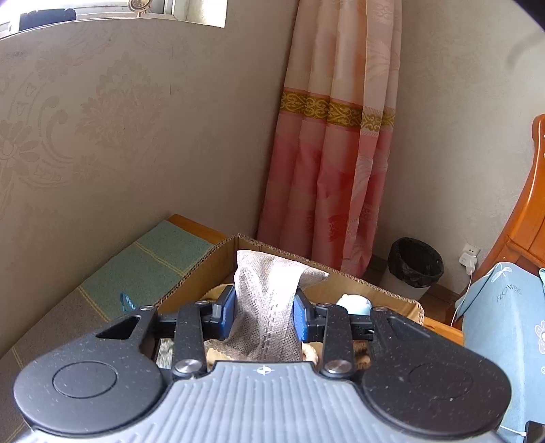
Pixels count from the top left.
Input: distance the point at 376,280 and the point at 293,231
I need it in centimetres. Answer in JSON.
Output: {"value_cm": 57.5}
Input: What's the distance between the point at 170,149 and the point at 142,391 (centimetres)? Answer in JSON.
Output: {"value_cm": 42.5}
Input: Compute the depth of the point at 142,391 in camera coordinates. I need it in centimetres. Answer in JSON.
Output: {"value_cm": 4.4}
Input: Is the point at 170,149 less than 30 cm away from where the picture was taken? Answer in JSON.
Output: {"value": false}
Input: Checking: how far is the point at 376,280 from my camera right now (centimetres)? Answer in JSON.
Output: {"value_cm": 109.3}
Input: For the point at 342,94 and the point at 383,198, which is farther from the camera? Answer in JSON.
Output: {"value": "point at 383,198"}
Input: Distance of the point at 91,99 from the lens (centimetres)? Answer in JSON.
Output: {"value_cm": 23.4}
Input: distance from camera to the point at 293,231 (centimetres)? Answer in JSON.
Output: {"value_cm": 78.6}
